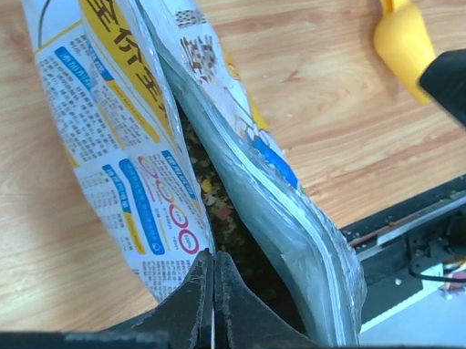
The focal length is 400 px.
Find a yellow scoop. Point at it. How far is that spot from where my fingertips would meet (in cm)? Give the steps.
Where the fingertips would meet: at (214, 258), depth ~ 14.9 cm
Yellow scoop: at (402, 41), depth ~ 45.5 cm
Ahead = object depth - fingertip depth = 45.5 - 14.9 = 30.6 cm
Right of the fingertips ~ 21.6 cm
Down from the fingertips ~ -21.6 cm
Straight-line distance = sqrt(ahead**2 + right**2 + down**2) = sqrt(30.6**2 + 21.6**2 + (-21.6)**2) = 43.2 cm
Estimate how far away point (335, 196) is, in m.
0.513
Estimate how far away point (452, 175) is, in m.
0.602
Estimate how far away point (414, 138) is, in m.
0.554
